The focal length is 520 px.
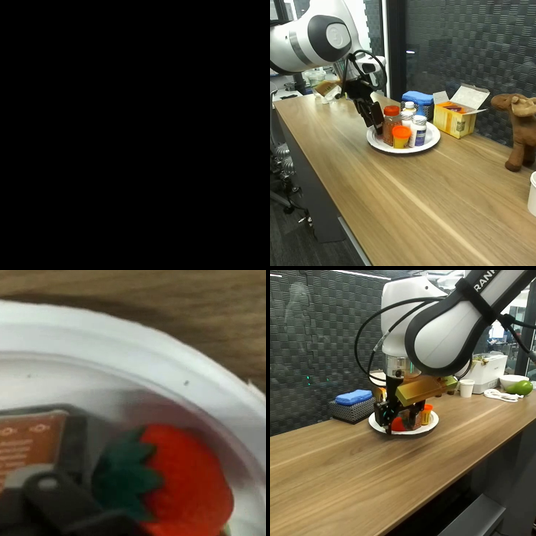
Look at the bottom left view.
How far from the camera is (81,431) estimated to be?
0.149 metres

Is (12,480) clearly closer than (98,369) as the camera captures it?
Yes

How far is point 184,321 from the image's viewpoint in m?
0.168

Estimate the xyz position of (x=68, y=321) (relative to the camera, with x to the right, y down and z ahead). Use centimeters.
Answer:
(-1.8, -2.3, 14.7)

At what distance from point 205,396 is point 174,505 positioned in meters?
0.035

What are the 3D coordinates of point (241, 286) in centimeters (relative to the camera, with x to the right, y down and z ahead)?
(3.3, -3.6, 16.1)

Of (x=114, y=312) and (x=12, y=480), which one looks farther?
(x=114, y=312)

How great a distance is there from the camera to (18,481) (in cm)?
12.7

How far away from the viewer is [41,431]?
0.533ft

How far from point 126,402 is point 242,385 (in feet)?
0.137

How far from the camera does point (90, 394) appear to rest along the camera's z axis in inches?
6.99

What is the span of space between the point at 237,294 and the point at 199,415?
3.9 cm

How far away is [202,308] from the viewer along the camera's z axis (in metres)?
0.165

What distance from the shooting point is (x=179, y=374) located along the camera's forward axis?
0.498 ft

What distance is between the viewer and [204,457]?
17.1 centimetres

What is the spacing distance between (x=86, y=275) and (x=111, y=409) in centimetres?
4.7

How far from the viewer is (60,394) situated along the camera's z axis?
0.583 ft

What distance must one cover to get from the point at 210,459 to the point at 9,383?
2.78 inches

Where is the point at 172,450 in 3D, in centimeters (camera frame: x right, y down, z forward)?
(1.2, 1.5, 16.8)

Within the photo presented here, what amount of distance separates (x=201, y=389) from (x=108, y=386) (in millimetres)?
34

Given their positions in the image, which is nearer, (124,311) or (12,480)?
(12,480)
